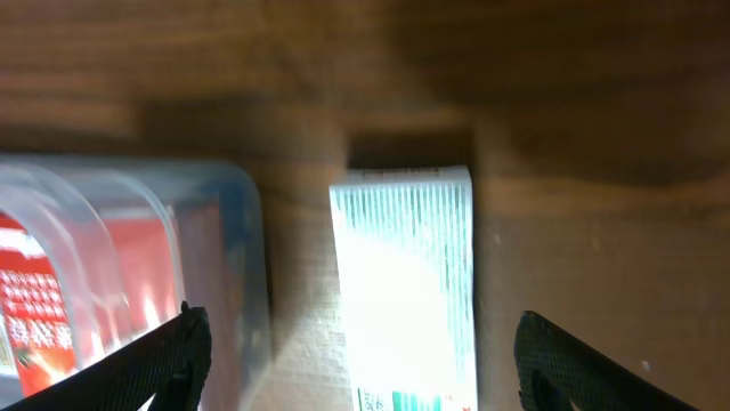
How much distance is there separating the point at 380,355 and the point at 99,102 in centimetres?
17.0

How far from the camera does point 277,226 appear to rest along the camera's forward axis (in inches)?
6.62

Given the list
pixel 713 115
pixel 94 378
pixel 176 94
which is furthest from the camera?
pixel 176 94

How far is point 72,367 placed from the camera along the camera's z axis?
134 millimetres

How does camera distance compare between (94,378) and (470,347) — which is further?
(470,347)

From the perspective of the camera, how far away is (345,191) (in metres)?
0.133

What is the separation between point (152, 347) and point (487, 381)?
0.146 meters

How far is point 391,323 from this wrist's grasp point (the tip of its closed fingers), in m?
0.049

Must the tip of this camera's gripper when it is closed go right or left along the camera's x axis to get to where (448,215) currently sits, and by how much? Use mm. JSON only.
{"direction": "right", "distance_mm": 30}

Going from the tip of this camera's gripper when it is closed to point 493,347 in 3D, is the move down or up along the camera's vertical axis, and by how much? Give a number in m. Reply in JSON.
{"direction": "down", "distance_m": 0.028}

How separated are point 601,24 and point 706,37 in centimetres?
3.3

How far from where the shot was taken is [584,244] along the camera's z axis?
145mm

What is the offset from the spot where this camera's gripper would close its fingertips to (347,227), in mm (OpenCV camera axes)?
(-5, -26, 41)

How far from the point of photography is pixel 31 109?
0.178 metres

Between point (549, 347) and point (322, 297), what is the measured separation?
109mm

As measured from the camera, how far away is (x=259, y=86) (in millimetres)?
155

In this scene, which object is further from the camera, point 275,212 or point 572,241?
point 275,212

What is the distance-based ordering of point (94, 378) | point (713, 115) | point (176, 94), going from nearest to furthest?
point (94, 378)
point (713, 115)
point (176, 94)

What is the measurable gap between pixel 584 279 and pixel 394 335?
0.264ft

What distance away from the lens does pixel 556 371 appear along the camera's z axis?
0.077 metres

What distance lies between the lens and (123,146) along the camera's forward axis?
173mm

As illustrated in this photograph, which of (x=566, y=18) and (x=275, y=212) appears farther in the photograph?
(x=275, y=212)

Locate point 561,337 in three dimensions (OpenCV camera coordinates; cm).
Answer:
(4.2, 2.8, 7.8)

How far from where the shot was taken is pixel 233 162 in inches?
6.49

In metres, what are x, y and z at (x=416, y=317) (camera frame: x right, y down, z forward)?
(0.021, 0.043, 0.139)

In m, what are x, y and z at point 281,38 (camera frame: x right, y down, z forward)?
(-0.033, -0.067, 0.149)

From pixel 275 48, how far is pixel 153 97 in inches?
2.45
